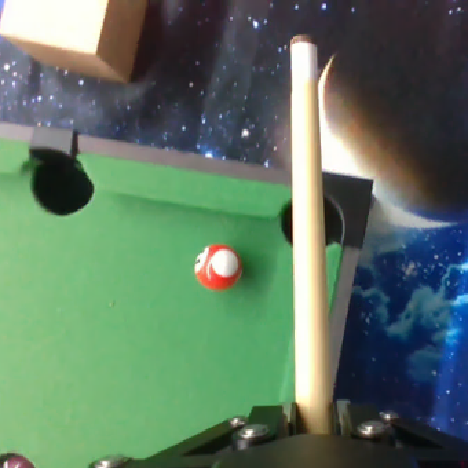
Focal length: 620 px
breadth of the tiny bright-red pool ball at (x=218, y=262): 2.4 centimeters.
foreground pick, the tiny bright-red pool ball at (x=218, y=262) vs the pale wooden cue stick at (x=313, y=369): The pale wooden cue stick.
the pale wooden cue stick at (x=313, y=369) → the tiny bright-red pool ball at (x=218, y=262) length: 17.3 centimeters.
